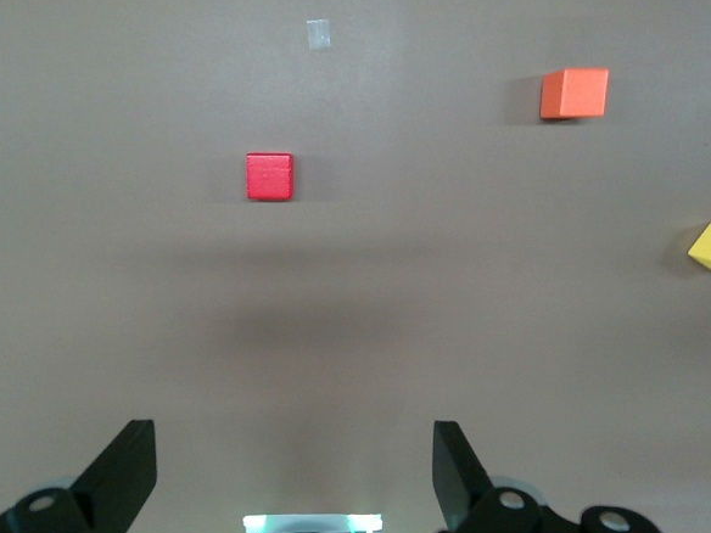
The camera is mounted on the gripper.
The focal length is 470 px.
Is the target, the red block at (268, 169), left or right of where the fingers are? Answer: Left
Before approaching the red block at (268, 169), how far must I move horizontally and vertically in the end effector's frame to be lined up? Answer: 5.2 cm left, 12.2 cm up
